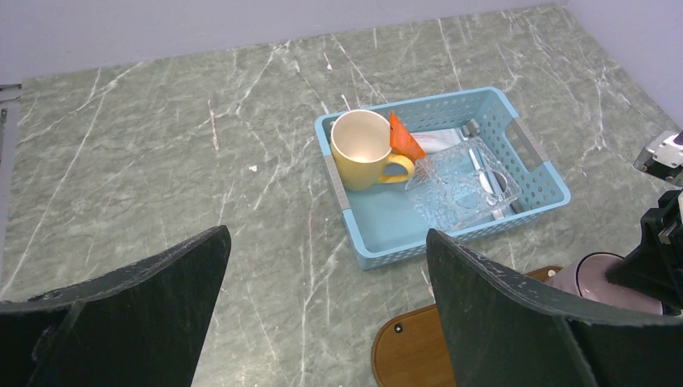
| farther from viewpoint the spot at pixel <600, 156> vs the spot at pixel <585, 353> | spot at pixel <600, 156> |
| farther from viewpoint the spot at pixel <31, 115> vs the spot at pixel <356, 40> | spot at pixel <356, 40> |
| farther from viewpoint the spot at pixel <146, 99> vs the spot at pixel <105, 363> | spot at pixel <146, 99> |
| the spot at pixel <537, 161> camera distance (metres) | 0.478 |
